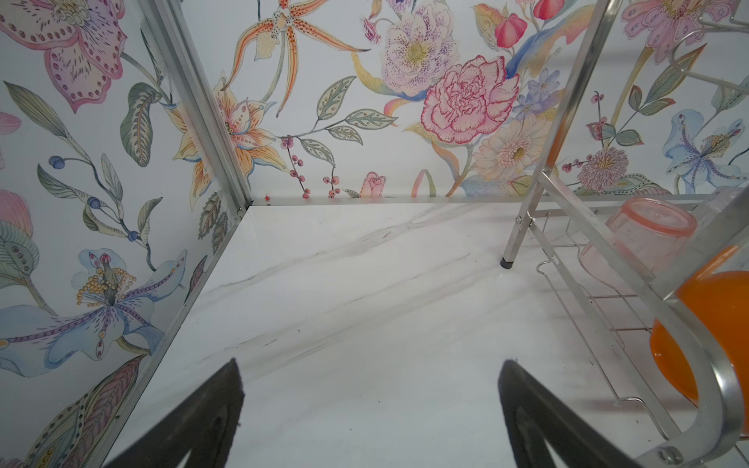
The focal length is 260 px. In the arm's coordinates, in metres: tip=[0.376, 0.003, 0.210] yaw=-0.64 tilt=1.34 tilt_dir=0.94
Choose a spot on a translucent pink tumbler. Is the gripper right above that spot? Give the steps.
Translucent pink tumbler: at (644, 235)
Going straight down, the gripper lands: below the picture
Offset right in the picture ≈ 0.273 m
Offset up in the picture ≈ 0.154 m
Picture right, in the arm's axes = (cos(yaw), sin(yaw)) = (cos(-0.64), sin(-0.64)) = (0.802, -0.597)
Picture up, in the arm's axes = (-sin(yaw), cos(yaw)) = (0.597, 0.802)
Move = offset right × picture right + offset up × picture up = 0.273 × (0.802, -0.597) + 0.154 × (0.597, 0.802) = (0.311, -0.039) m
Goal = tip + move = (0.376, 0.003) + (0.311, -0.039) = (0.687, -0.036) m
Length of the move = √(0.311² + (-0.039)²) = 0.313 m
Lined up (within 0.02 m)? 0.313 ≥ 0.02, so no
